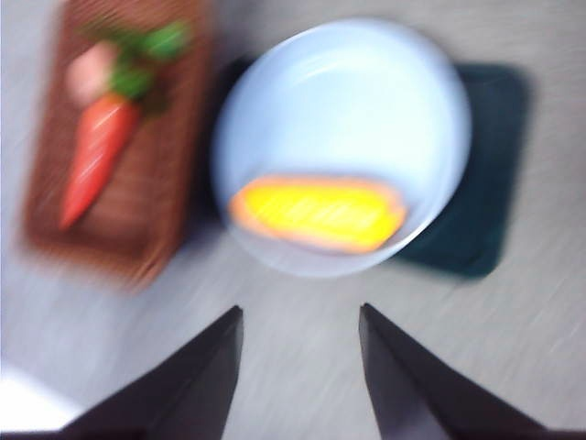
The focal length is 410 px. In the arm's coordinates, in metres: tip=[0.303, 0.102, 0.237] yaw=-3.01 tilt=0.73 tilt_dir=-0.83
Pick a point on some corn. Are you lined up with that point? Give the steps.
Corn: at (316, 214)
Spot straight below the gripper: (430, 312)
Gap right in the image ≈ -0.068 m
Gap up in the image ≈ 0.071 m
Image right, in the arm's axes = (cos(yaw), sin(yaw)) = (cos(-3.01), sin(-3.01)) = (-0.991, -0.131)
Image up, in the arm's axes = (-sin(yaw), cos(yaw)) = (0.131, -0.991)
Move = gap right × image right + gap up × image up = -0.068 × (-0.991, -0.131) + 0.071 × (0.131, -0.991) = (0.077, -0.061) m
New position = tip + move = (0.303, 0.102) + (0.077, -0.061) = (0.380, 0.041) m
Length of the move = √(0.077² + (-0.061)²) = 0.098 m
Lined up (within 0.02 m)? 0.098 ≥ 0.02, so no
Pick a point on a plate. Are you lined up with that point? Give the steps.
Plate: at (349, 102)
Spot straight below the gripper: (430, 312)
Gap right in the image ≈ -0.052 m
Gap up in the image ≈ 0.170 m
Image right, in the arm's axes = (cos(yaw), sin(yaw)) = (cos(-3.01), sin(-3.01)) = (-0.991, -0.131)
Image up, in the arm's axes = (-sin(yaw), cos(yaw)) = (0.131, -0.991)
Move = gap right × image right + gap up × image up = -0.052 × (-0.991, -0.131) + 0.170 × (0.131, -0.991) = (0.074, -0.162) m
New position = tip + move = (0.303, 0.102) + (0.074, -0.162) = (0.377, -0.060) m
Length of the move = √(0.074² + (-0.162)²) = 0.178 m
Lined up (within 0.02 m)? 0.178 ≥ 0.02, so no
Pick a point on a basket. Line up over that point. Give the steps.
Basket: at (118, 229)
Spot straight below the gripper: (430, 312)
Gap right in the image ≈ -0.297 m
Gap up in the image ≈ 0.079 m
Image right, in the arm's axes = (cos(yaw), sin(yaw)) = (cos(-3.01), sin(-3.01)) = (-0.991, -0.131)
Image up, in the arm's axes = (-sin(yaw), cos(yaw)) = (0.131, -0.991)
Move = gap right × image right + gap up × image up = -0.297 × (-0.991, -0.131) + 0.079 × (0.131, -0.991) = (0.305, -0.039) m
New position = tip + move = (0.303, 0.102) + (0.305, -0.039) = (0.608, 0.063) m
Length of the move = √(0.305² + (-0.039)²) = 0.307 m
Already lined up (within 0.02 m)? 0.307 ≥ 0.02, so no
